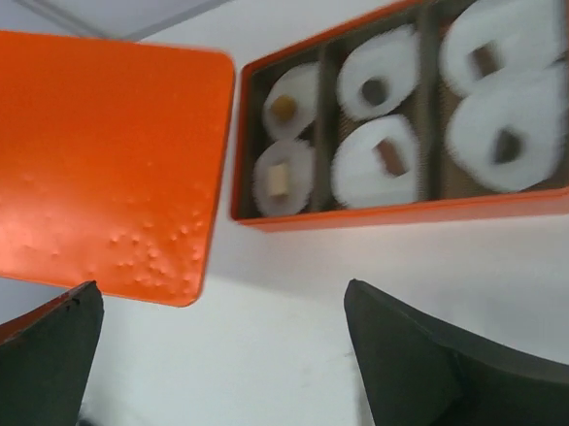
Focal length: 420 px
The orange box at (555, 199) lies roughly twenty-seven centimetres from the fingertips.
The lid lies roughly twenty-five centimetres from the fingertips.
